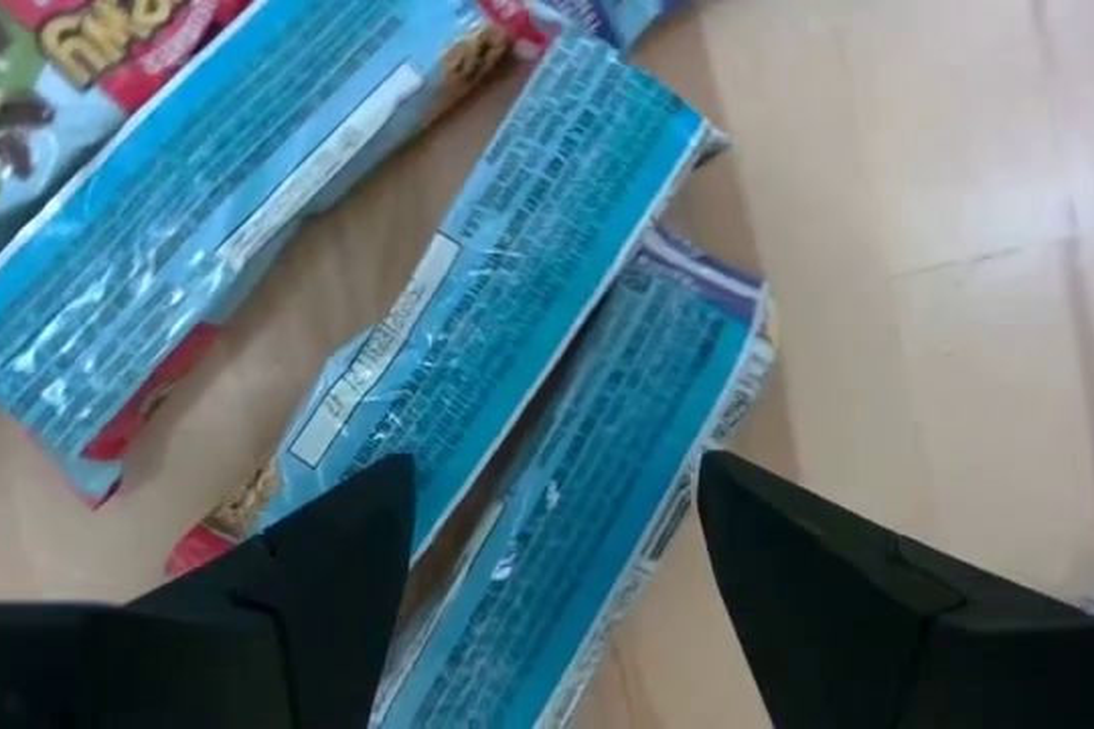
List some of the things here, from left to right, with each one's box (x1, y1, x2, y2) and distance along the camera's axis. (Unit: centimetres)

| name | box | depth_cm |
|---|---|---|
| colorful snack package | [170, 34, 725, 571] | 10.8 |
| colorful snack package | [371, 231, 774, 729] | 11.2 |

